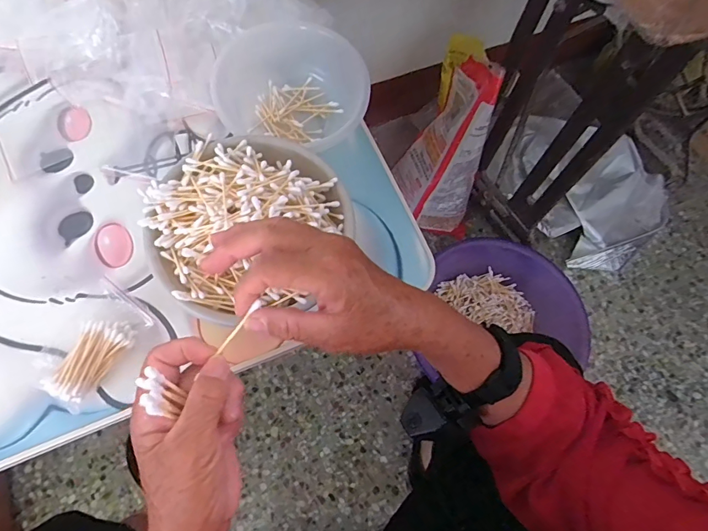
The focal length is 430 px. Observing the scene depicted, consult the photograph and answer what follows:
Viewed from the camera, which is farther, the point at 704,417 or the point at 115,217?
the point at 704,417

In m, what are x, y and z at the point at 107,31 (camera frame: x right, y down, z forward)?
(-0.287, -0.273, 0.502)

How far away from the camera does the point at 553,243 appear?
1.091m

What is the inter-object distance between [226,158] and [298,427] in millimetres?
648

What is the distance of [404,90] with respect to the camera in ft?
3.547

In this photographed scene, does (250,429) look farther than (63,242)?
Yes

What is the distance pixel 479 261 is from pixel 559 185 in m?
0.242

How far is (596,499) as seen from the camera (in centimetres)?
30.3

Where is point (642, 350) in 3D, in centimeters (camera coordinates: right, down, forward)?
(67.8, 19.8, 100.9)

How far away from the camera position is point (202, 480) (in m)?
0.244

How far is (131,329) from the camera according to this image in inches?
16.61

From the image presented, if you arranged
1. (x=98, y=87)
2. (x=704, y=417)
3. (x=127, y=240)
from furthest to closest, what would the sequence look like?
1. (x=704, y=417)
2. (x=98, y=87)
3. (x=127, y=240)

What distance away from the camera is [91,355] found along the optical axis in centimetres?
39.4

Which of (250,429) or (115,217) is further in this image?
(250,429)

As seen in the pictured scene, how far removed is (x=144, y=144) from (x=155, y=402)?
36.0cm

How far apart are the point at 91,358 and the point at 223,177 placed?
205mm

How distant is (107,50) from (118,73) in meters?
0.027

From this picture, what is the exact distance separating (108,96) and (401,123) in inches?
30.74

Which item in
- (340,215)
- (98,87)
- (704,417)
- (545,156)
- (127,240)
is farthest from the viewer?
(704,417)

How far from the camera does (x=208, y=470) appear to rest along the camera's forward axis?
0.806 ft

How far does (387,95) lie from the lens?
3.676 ft

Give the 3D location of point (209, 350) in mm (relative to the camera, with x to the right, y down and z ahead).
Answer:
(-94, 55, 278)

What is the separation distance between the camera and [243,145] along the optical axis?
428 mm
